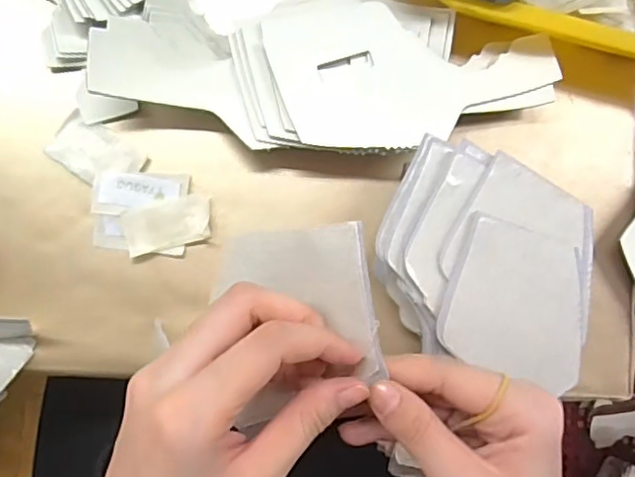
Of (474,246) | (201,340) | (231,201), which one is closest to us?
(201,340)

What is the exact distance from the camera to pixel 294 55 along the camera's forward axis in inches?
13.61

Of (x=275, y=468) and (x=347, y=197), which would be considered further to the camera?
(x=347, y=197)

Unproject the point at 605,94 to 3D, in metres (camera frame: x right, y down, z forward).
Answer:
(0.205, -0.102, 0.399)

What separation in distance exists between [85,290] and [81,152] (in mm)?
84

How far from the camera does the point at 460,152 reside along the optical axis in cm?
33.5

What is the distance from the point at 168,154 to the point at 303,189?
0.289 ft

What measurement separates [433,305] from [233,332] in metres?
0.15

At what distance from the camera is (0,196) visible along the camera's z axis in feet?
1.16

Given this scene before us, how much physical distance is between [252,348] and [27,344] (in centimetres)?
20.9

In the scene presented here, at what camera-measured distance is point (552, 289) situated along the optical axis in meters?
0.34

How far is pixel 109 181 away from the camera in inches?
13.90

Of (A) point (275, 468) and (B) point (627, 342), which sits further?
(B) point (627, 342)

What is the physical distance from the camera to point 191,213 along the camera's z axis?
359mm

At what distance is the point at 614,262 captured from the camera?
0.38 metres

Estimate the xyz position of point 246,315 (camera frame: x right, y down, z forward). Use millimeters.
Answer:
(-27, 30, 222)

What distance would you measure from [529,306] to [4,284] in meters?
0.32

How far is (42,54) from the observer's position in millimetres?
355

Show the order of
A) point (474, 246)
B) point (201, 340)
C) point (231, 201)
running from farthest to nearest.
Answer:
point (231, 201) > point (474, 246) > point (201, 340)

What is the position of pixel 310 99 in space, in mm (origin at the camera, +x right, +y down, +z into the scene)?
(-4, -84, 345)

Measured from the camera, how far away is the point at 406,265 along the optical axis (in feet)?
1.08

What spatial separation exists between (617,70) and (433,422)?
0.31 metres

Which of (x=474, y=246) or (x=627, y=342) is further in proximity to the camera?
(x=627, y=342)
